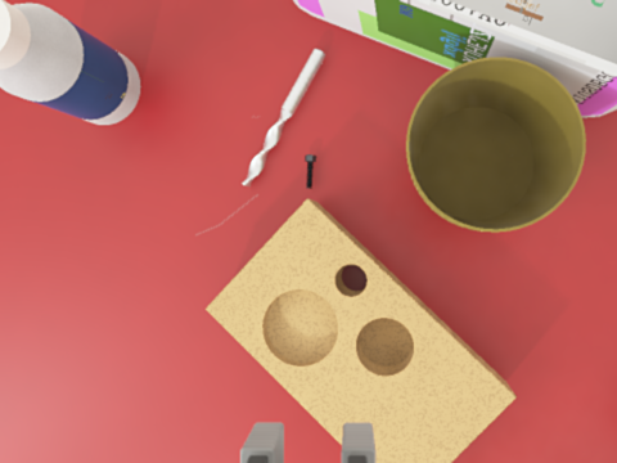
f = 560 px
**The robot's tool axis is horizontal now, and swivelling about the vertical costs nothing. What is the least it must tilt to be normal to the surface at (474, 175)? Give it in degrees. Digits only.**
90

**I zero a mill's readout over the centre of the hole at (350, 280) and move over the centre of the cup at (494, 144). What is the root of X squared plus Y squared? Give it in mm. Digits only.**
94

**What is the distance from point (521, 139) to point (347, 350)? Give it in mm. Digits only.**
151

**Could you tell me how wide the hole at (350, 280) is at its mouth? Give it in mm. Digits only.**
17

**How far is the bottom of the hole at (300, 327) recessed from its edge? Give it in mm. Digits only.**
9

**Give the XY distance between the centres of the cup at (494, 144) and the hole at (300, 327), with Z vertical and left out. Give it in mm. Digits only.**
131

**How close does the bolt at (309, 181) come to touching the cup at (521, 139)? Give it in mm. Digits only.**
58

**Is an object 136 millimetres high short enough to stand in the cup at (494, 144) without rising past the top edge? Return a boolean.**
False

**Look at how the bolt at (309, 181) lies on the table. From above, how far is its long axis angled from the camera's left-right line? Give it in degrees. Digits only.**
87

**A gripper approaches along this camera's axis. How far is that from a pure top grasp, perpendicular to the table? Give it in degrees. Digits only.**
10

